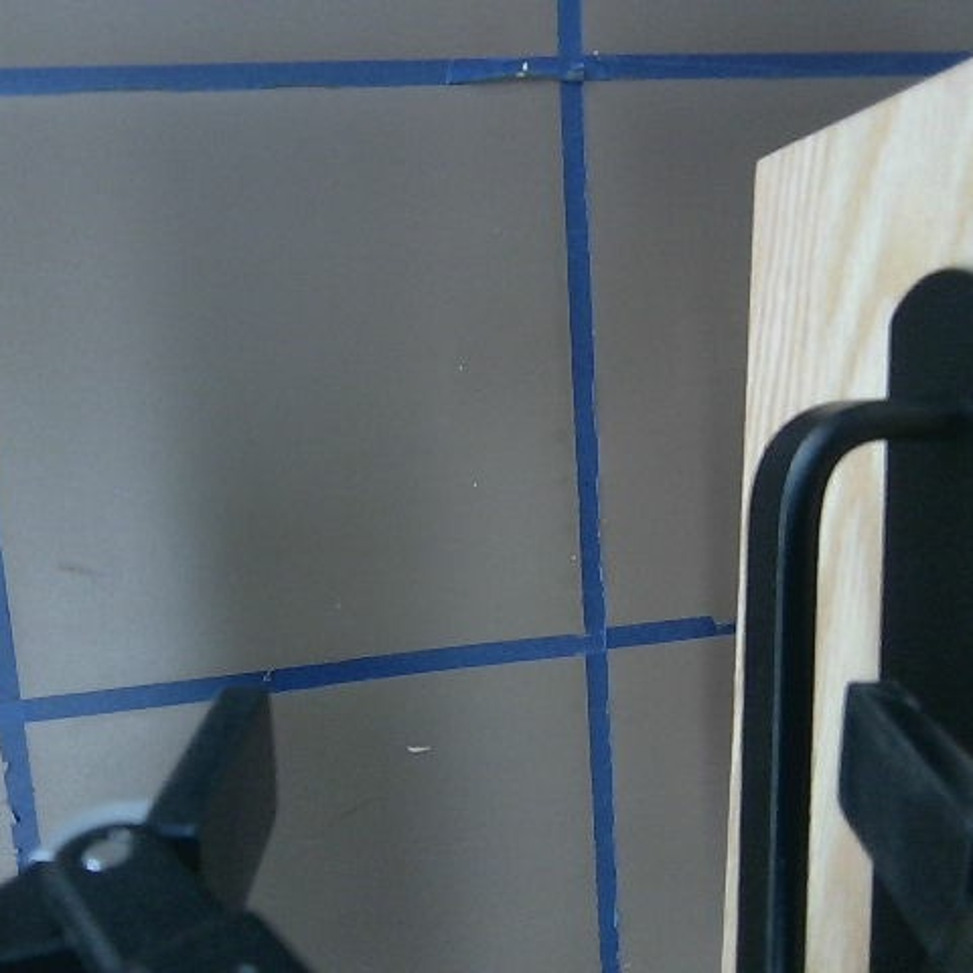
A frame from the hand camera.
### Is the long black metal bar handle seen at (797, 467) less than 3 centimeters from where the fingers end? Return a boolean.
false

